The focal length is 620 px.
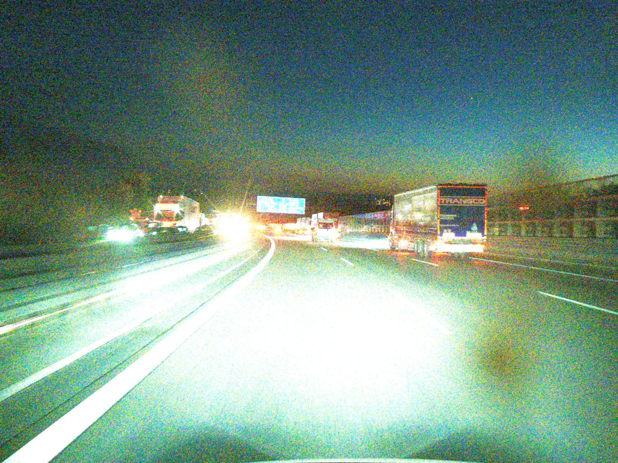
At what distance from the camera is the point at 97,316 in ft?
31.9

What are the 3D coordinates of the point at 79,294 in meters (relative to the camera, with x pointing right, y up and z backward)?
(-3.14, -0.82, -8.71)

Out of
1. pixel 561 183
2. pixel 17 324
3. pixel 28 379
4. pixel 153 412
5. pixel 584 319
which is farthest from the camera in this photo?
pixel 561 183

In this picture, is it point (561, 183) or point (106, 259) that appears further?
point (561, 183)

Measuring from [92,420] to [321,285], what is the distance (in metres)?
12.0

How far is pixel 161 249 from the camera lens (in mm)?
13293

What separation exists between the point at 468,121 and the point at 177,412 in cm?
2721

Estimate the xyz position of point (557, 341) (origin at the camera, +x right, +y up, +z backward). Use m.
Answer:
(3.45, -1.45, -8.51)

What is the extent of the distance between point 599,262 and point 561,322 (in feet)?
67.3

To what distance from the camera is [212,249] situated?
2082 cm

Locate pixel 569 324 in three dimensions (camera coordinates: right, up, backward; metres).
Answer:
(4.26, -1.45, -10.03)

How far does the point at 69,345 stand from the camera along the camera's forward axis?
25.1ft

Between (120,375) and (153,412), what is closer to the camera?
(153,412)

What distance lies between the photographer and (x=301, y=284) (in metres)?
17.4

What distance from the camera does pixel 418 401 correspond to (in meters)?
5.56

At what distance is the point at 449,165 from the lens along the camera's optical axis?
30.4m

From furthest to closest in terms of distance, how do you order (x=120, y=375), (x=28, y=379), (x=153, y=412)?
(x=120, y=375), (x=28, y=379), (x=153, y=412)

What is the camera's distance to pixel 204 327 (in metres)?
9.79

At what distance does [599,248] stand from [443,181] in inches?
306

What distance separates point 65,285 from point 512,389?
5.52 metres

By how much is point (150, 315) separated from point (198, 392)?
4.93m

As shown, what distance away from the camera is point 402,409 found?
5.32 meters

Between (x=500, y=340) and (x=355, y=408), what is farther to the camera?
(x=500, y=340)
